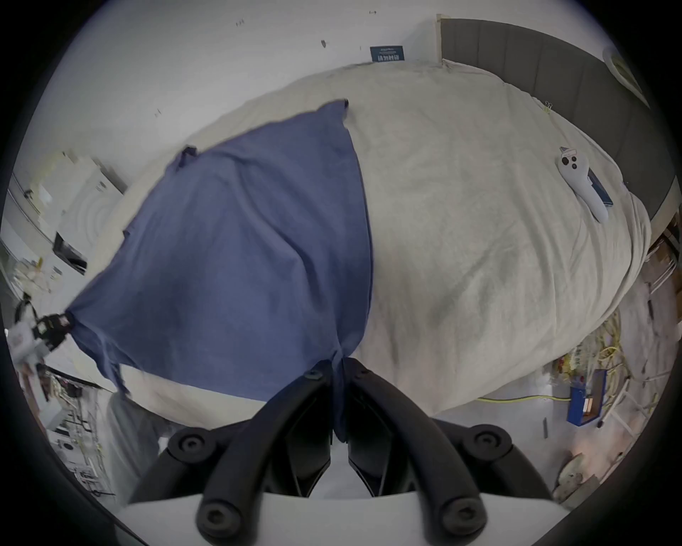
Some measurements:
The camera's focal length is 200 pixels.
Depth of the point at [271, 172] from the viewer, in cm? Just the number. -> 25.0
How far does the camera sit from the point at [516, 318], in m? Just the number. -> 0.127
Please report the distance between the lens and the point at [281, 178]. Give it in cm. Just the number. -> 23.8
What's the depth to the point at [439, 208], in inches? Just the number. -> 7.2
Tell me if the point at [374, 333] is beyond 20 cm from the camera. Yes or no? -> No.
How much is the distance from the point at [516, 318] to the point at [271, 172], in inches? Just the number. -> 12.9
